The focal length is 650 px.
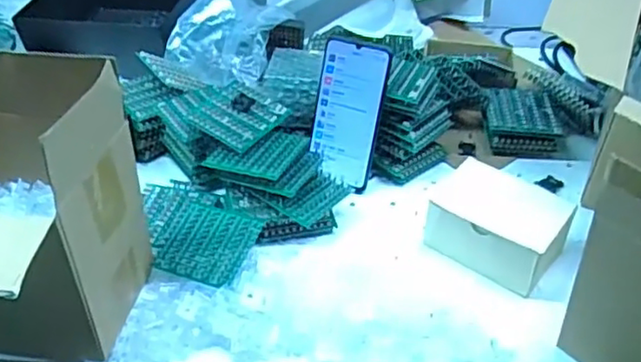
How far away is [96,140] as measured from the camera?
19.99 inches

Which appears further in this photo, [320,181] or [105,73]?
[320,181]

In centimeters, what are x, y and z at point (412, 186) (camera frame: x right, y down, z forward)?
(10.7, 0.7, 75.7)

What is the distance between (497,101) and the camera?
0.80 m

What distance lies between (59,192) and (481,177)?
0.42m

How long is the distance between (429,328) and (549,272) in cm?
16.6

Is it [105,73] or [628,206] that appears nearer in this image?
[628,206]

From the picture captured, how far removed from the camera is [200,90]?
76.5 centimetres

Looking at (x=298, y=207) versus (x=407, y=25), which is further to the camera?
(x=407, y=25)

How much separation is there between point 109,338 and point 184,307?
7.2cm

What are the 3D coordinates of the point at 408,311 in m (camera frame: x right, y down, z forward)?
(0.079, 0.118, 0.586)

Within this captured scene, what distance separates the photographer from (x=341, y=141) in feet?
2.40

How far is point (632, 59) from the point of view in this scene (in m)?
0.65

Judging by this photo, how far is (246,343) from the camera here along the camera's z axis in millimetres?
572

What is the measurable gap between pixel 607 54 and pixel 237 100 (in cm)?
38.8

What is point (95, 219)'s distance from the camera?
1.710ft

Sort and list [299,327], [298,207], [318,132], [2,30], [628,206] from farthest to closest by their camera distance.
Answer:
[2,30] > [318,132] > [298,207] > [299,327] > [628,206]

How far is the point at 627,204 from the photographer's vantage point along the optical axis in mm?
452

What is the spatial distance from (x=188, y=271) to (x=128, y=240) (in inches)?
2.77

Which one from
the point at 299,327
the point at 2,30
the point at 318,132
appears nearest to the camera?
the point at 299,327

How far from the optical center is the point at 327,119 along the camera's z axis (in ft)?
2.41

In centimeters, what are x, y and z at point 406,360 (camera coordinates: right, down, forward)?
(7.5, 15.6, 56.7)

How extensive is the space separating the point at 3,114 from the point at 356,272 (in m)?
0.35
